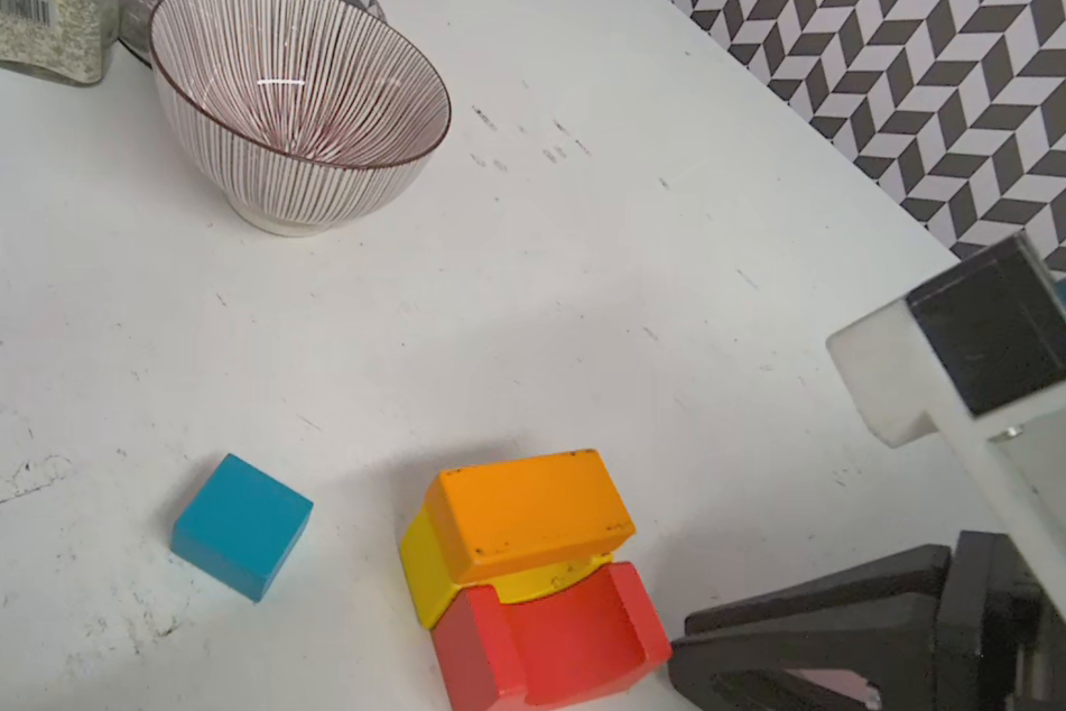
the teal cube at pixel (241,526) real width ... 30 millimetres
closer to viewer the striped bowl at pixel (308,110) vs the orange block at pixel (533,511) ... the orange block
3D distance between the striped bowl at pixel (308,110) and the orange block at pixel (533,511) ... 212 millimetres
the teal cube at pixel (241,526) z-depth ... 216 millimetres
